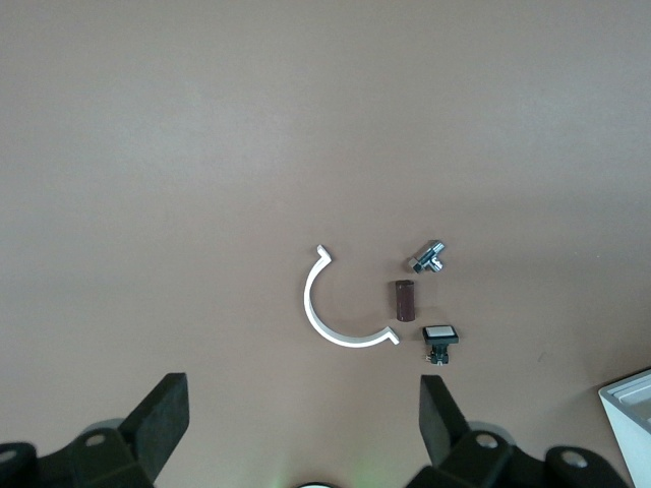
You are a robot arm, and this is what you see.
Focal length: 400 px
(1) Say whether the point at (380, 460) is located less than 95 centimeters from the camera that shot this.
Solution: yes
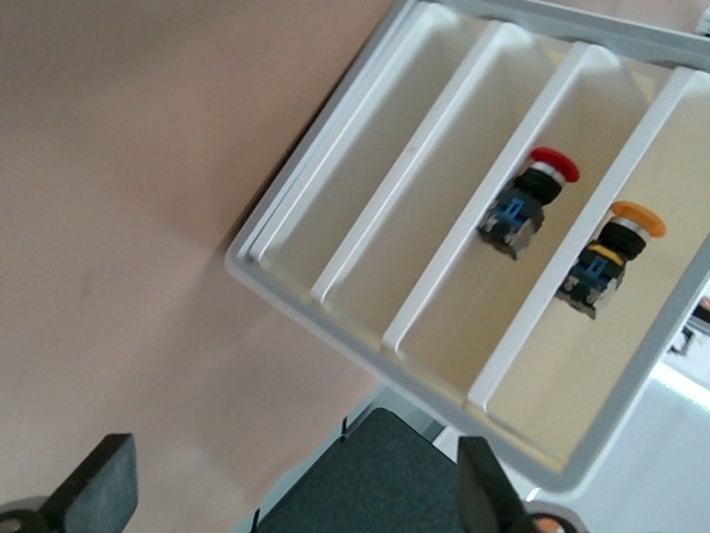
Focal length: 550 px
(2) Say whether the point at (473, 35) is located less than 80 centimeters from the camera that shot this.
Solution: yes
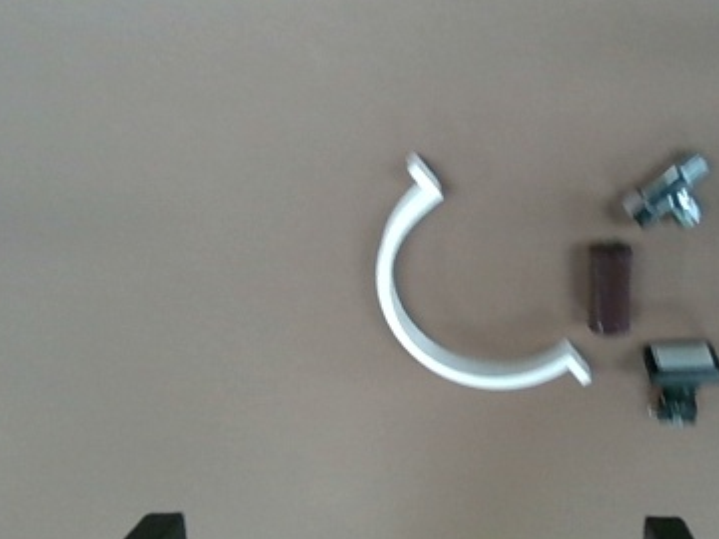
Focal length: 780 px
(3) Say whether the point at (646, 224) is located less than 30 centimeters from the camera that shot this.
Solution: no
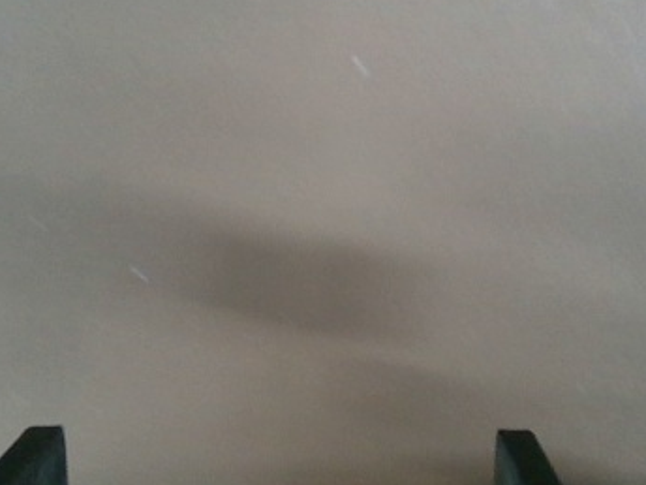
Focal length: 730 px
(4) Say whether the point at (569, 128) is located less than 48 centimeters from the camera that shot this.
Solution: yes
